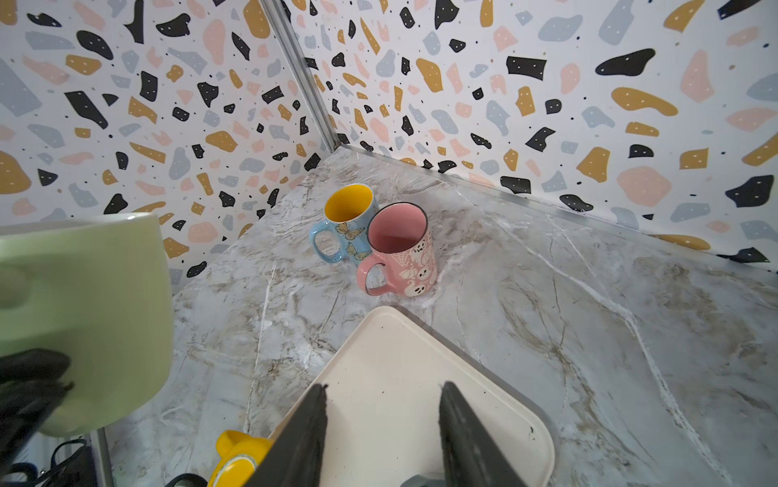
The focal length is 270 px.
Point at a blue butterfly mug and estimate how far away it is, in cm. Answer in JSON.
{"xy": [352, 207], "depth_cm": 48.2}
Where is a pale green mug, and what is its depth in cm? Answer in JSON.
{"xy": [85, 278], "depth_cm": 13.0}
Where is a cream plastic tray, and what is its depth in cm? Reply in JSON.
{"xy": [387, 372], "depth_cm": 37.7}
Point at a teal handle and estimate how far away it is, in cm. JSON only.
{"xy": [322, 227], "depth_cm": 44.1}
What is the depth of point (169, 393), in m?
0.455
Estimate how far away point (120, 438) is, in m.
0.431
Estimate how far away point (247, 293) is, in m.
0.541
